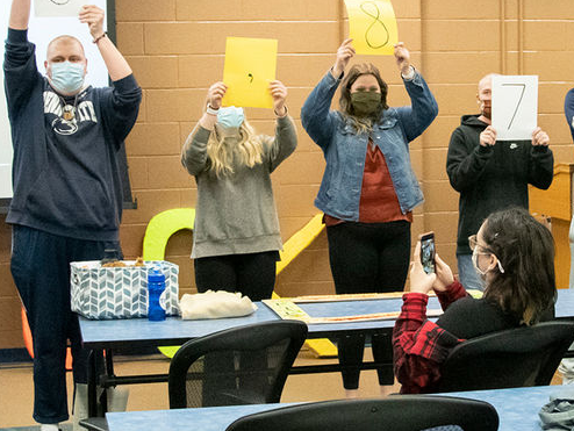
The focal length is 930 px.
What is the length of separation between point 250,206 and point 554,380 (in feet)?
6.12

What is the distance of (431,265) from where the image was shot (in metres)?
2.58

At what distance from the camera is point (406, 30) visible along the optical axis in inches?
209

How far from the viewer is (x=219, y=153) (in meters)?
3.84

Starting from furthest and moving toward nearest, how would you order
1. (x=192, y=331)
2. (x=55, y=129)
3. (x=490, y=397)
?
(x=55, y=129) → (x=192, y=331) → (x=490, y=397)

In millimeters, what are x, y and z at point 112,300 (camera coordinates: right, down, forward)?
(-570, 277, 3009)

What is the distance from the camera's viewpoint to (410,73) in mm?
3922

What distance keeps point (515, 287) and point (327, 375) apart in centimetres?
282

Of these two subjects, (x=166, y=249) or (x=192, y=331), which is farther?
(x=166, y=249)

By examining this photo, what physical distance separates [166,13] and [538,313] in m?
3.41

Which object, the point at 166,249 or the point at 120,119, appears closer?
the point at 120,119

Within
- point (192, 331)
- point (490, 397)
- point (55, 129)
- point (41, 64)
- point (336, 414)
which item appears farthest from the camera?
point (41, 64)

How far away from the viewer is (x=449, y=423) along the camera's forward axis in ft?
4.71

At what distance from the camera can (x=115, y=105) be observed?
3380 millimetres

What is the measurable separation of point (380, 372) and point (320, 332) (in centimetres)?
105

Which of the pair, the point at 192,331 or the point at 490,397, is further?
the point at 192,331

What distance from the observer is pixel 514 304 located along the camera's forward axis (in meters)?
2.24

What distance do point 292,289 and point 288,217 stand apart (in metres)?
0.43

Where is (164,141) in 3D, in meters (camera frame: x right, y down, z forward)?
(-0.69, -0.42, 5.18)

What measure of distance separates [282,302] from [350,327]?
0.44 m

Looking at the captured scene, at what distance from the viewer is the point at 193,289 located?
5.33 meters

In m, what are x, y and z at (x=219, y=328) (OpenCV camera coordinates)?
(-0.21, 0.34, 2.84)

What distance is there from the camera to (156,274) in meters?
3.01
